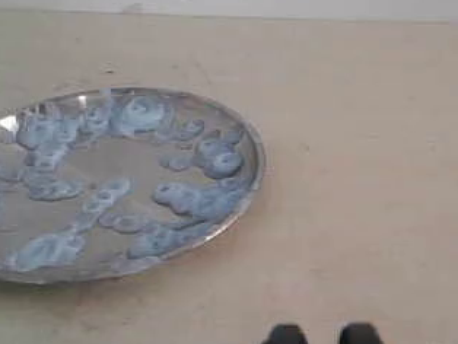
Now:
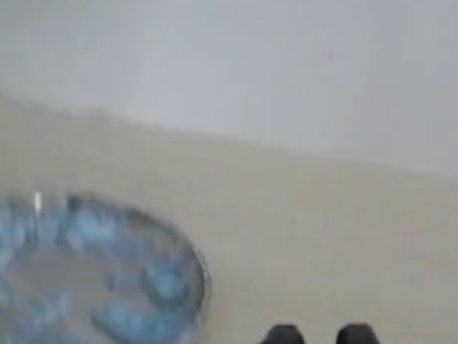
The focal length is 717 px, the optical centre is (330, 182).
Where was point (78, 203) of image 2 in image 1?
[124, 97]
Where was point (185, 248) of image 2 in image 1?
[236, 124]
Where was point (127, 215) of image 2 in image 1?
[174, 101]
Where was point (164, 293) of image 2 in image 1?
[220, 167]
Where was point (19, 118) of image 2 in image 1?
[55, 25]
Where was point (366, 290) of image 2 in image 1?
[423, 140]
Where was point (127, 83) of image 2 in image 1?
out of view
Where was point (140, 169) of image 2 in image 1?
[180, 57]
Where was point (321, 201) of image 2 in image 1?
[367, 63]
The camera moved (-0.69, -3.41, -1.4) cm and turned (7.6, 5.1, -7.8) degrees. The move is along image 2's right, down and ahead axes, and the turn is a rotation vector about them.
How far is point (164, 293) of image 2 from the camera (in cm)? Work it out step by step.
Match in image 1: (220, 167)
Lens distortion: small
With the camera's turn undone = (220, 167) rotated by (-7.6, -5.1, 7.8) degrees = (150, 243)
Disparity in y = 243 - 293 = -50 px
Pixels from centre = 243 - 182 = 61 px
Depth = (focal length * move down - pixels from centre * move ahead) / disparity = (717 * (-3.41) - 61 * (-1.4)) / (-50) = (-2444.97 - (-85.4)) / (-50) = -2359.57 / (-50) = 47.2 cm
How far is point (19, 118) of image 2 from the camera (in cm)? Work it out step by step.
Match in image 1: (55, 25)
Lens distortion: small
With the camera's turn undone = (55, 25) rotated by (-7.6, -5.1, 7.8) degrees = (5, 78)
Disparity in y = 78 - 118 = -40 px
Pixels from centre = 78 - 182 = -104 px
Depth = (focal length * move down - pixels from centre * move ahead) / disparity = (717 * (-3.41) - (-104) * (-1.4)) / (-40) = (-2444.97 - 145.6) / (-40) = -2590.57 / (-40) = 64.8 cm
